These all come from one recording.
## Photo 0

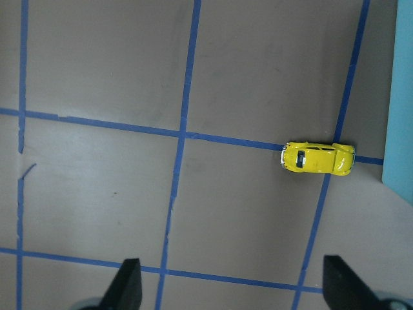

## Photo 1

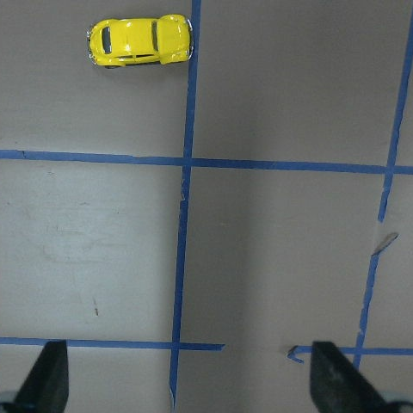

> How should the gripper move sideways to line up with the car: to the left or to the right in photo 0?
right
